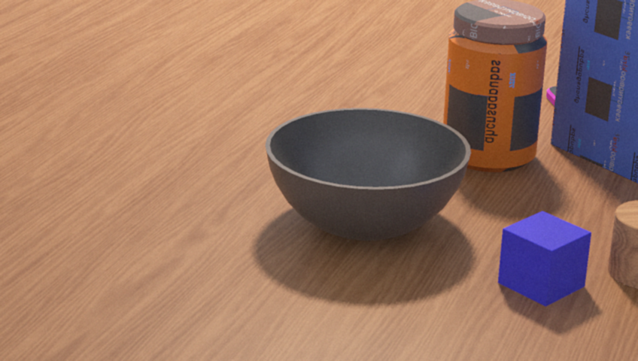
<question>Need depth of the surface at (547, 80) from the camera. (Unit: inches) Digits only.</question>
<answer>44.5</answer>
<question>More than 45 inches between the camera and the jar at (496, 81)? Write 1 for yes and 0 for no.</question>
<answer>0</answer>
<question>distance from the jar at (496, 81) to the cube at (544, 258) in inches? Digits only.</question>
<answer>7.6</answer>
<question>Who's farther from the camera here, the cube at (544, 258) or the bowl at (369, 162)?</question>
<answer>bowl</answer>
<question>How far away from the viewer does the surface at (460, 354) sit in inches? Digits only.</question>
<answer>28.3</answer>
